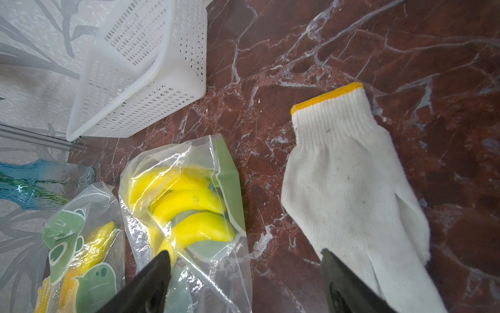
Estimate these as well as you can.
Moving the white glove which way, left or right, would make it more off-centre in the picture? Right.
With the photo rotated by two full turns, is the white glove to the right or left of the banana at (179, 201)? Right.
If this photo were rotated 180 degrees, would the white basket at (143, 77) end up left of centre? No.
